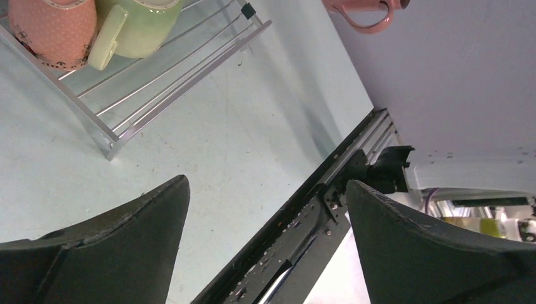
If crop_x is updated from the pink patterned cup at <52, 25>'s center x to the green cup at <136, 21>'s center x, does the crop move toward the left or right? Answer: Right.
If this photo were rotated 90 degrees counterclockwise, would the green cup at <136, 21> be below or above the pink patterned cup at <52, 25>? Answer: Above.
